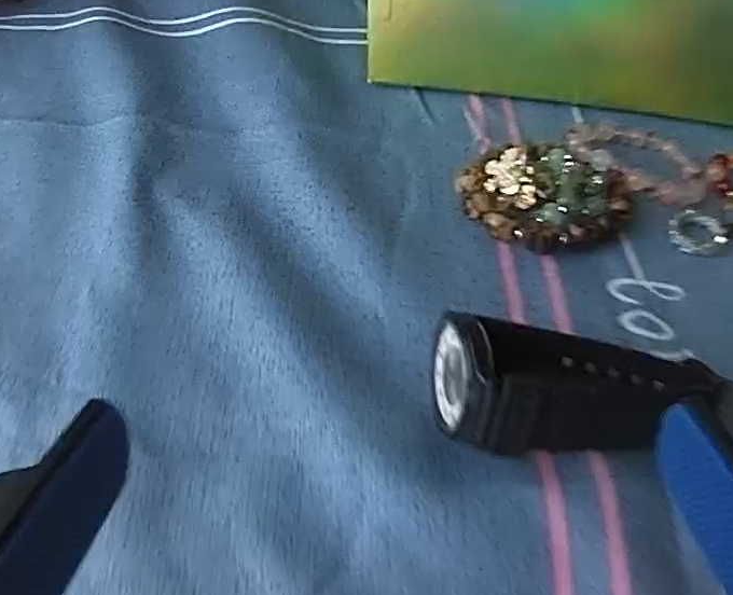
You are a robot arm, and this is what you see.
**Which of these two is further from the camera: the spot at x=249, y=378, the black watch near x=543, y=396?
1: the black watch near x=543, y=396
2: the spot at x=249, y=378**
2: the spot at x=249, y=378

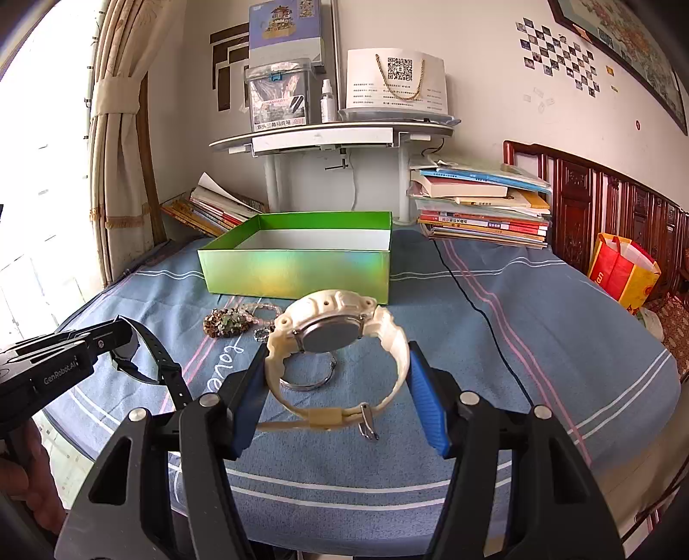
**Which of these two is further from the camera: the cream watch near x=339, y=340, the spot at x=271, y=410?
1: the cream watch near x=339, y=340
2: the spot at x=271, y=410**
2: the spot at x=271, y=410

